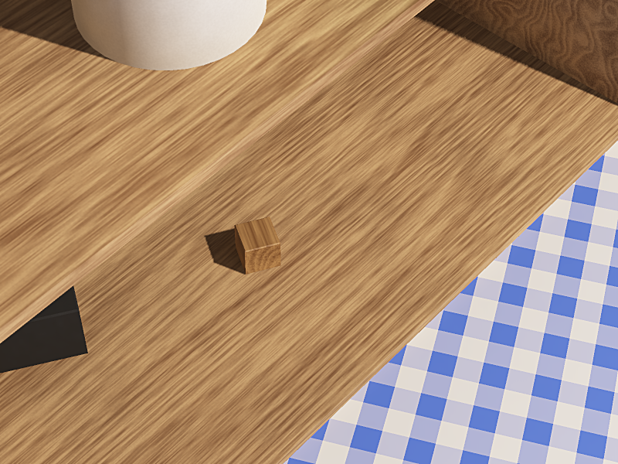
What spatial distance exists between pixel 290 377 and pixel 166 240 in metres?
0.10

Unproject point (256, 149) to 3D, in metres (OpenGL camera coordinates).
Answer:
(-0.027, 0.042, -0.711)

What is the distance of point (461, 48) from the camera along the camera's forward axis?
2.496 feet

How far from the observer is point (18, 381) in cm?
62.0

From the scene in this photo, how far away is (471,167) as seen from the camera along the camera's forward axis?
70.4 cm

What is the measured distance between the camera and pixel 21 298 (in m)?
0.39

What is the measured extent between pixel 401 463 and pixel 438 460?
0.053ft

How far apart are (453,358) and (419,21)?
0.22 meters

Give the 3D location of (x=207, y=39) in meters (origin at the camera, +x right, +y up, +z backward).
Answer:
(-0.032, 0.061, -0.440)

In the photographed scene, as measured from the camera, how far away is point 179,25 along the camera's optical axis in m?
0.43

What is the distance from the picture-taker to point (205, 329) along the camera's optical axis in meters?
0.64

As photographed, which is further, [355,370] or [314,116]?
[314,116]

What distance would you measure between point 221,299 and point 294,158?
9.7 centimetres

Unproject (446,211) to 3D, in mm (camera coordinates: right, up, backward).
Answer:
(68, 10, -685)

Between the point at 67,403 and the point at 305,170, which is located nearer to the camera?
the point at 67,403

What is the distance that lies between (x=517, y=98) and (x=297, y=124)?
11.8cm

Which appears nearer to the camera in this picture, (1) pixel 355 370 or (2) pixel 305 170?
(1) pixel 355 370

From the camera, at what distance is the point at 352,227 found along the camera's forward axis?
678mm

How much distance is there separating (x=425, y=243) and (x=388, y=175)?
0.155ft

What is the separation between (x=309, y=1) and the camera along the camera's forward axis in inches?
18.42

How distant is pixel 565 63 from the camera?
74.4cm
